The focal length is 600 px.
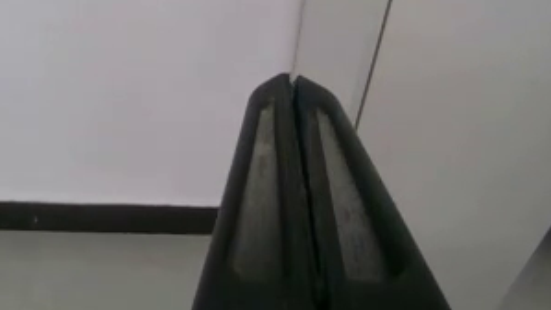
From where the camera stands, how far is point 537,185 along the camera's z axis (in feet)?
1.607

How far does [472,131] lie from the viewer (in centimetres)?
43.8

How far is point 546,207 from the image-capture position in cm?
51.1

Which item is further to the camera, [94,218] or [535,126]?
[94,218]

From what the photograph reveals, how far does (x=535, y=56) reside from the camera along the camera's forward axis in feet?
1.295

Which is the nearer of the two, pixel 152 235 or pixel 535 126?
pixel 535 126

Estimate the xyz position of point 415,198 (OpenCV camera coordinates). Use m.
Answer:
(0.110, 0.033, 0.484)

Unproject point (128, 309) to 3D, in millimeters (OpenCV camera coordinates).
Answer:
(-181, 187, 736)

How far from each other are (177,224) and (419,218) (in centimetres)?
38.2

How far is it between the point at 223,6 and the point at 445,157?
0.877ft

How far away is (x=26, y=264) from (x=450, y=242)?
1.693 ft

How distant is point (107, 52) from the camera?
0.610 metres

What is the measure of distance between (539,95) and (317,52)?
181 mm

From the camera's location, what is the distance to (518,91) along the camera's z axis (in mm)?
414

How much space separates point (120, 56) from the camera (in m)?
0.615

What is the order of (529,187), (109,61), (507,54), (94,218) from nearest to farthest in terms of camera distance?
(507,54)
(529,187)
(109,61)
(94,218)

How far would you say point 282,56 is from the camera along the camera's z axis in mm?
634

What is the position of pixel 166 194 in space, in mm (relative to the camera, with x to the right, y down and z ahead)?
(-139, 49, 760)

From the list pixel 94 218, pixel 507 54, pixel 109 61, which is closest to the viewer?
pixel 507 54

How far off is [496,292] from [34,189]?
53.7 cm

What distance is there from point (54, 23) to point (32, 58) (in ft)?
0.168

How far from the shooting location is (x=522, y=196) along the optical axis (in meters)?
0.498

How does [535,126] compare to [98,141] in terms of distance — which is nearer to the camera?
[535,126]
